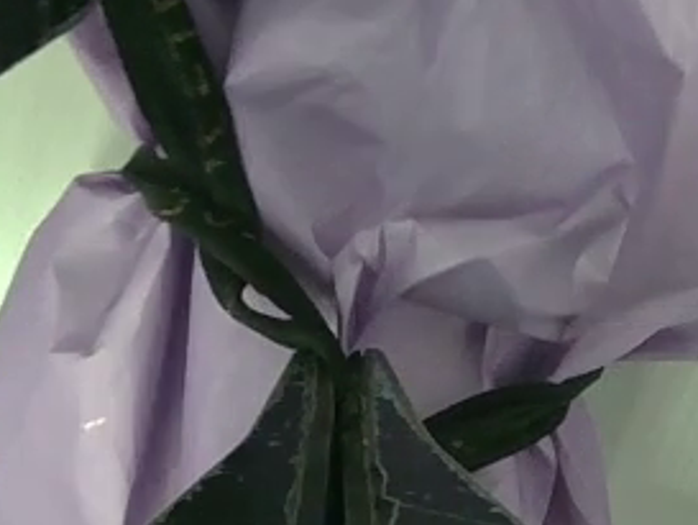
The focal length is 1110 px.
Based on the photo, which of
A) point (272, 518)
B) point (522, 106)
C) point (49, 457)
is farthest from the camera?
point (49, 457)

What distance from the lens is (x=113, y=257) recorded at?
19.0cm

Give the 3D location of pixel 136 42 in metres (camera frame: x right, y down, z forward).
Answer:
(-0.034, -0.036, 0.178)

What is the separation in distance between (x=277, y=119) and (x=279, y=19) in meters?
0.02

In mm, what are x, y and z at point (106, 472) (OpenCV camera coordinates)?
(-42, 36, 191)

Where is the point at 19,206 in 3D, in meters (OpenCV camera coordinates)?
(-0.074, -0.013, 0.248)

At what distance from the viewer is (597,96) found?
162 mm

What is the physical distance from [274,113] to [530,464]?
0.07 meters

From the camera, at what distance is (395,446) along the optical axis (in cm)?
10.5

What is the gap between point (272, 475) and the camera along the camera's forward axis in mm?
98

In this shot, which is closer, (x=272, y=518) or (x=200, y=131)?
(x=272, y=518)

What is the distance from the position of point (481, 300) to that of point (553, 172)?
0.074ft

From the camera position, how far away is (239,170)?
0.582 feet

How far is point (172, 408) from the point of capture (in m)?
0.19

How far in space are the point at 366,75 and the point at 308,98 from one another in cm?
1.0

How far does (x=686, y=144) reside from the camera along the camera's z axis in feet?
0.49

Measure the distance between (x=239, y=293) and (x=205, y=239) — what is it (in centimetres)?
1.1

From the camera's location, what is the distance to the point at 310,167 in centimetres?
17.6

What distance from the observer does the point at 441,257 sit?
0.554 feet

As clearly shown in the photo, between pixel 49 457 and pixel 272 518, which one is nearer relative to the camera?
pixel 272 518

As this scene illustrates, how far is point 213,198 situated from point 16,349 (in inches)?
1.91

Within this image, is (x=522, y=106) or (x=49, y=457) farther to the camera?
(x=49, y=457)

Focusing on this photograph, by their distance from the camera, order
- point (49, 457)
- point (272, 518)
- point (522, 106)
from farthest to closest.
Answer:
point (49, 457) → point (522, 106) → point (272, 518)
